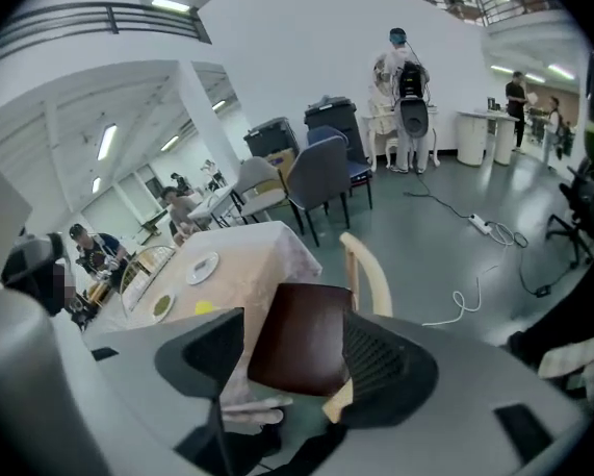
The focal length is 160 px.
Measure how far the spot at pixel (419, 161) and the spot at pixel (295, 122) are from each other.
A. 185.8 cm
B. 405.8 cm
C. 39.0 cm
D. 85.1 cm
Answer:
A
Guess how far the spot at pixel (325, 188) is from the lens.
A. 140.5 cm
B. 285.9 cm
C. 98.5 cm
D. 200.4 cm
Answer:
C
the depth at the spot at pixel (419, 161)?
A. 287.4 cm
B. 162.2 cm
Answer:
B
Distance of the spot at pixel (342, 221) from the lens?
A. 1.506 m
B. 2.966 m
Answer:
A
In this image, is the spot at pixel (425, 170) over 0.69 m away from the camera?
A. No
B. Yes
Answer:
B
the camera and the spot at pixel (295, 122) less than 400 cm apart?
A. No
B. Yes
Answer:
B
